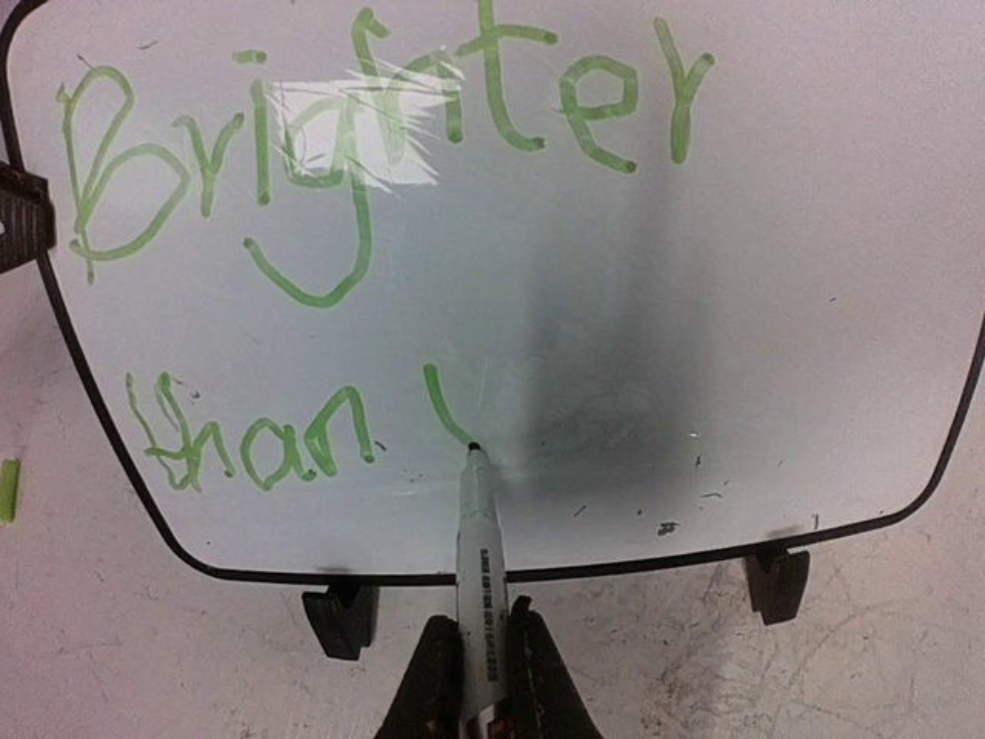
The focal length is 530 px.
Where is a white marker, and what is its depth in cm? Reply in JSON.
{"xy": [479, 556], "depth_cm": 10.7}
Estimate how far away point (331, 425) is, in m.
0.139
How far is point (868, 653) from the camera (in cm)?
15.3
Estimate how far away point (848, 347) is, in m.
0.121
